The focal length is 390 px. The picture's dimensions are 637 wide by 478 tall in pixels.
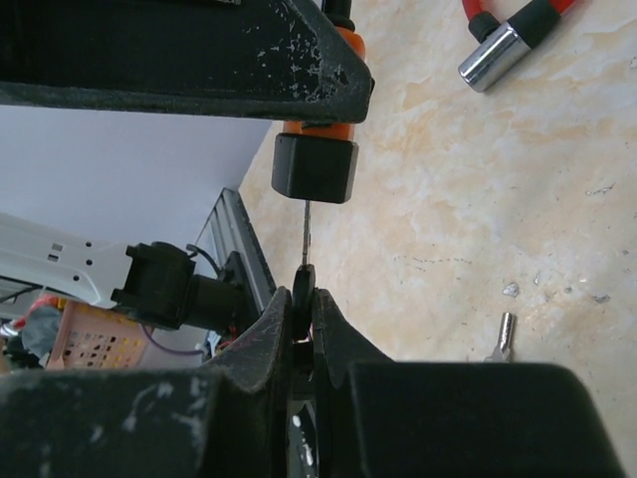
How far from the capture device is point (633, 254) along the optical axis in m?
0.170

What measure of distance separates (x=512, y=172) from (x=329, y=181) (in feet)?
0.588

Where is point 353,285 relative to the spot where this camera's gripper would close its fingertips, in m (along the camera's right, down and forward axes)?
(0.033, 0.016, 0.178)

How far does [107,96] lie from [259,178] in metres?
0.534

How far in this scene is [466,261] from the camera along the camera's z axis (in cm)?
24.2

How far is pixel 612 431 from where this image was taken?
6.18 inches

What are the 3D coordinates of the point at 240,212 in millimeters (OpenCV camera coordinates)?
(-133, -51, 667)

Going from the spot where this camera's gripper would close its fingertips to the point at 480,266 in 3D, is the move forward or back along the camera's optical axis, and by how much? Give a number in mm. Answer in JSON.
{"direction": "forward", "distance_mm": 83}

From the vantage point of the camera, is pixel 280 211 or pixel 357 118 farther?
pixel 280 211

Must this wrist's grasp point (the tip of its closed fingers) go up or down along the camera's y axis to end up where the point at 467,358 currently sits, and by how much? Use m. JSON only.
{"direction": "down", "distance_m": 0.046}

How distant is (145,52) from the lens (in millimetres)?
79

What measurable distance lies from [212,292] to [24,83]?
1.327 ft

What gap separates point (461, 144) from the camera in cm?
27.6

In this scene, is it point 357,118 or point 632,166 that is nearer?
point 357,118

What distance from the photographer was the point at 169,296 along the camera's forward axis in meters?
0.415

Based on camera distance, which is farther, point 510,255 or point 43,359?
point 43,359

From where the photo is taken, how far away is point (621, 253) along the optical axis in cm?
17.4

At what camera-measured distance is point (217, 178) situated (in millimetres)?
728

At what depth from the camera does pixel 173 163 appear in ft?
2.254

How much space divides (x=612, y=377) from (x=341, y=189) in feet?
0.496

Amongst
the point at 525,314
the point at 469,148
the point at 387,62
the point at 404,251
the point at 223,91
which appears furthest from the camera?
the point at 387,62

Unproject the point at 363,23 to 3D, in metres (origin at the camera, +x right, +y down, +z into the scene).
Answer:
(0.055, -0.266, 0.471)

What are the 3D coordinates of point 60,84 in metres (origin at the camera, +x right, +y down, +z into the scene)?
(-0.050, -0.031, 0.075)

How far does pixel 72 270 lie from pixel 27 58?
347 millimetres

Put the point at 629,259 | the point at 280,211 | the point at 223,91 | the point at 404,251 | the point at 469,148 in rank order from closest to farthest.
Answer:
the point at 223,91 < the point at 629,259 < the point at 469,148 < the point at 404,251 < the point at 280,211

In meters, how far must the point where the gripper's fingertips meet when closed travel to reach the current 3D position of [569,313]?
0.129

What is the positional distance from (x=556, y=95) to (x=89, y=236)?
73.7 cm
